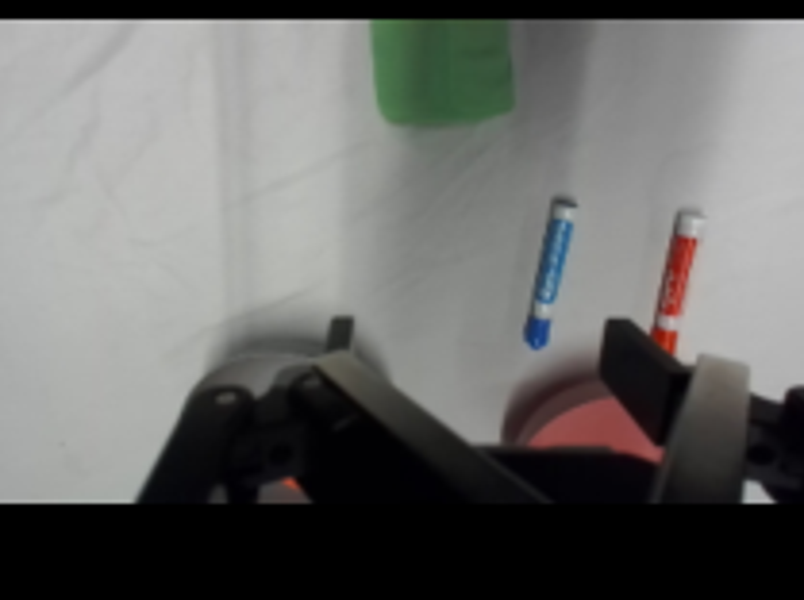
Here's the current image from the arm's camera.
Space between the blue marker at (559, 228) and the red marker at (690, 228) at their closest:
80 mm
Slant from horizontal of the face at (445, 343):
0 deg
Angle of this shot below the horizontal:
70 deg
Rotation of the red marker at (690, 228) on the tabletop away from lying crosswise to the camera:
85 deg
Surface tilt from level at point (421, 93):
20 deg
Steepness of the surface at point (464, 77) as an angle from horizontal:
18 deg
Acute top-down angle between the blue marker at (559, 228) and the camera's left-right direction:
82 deg
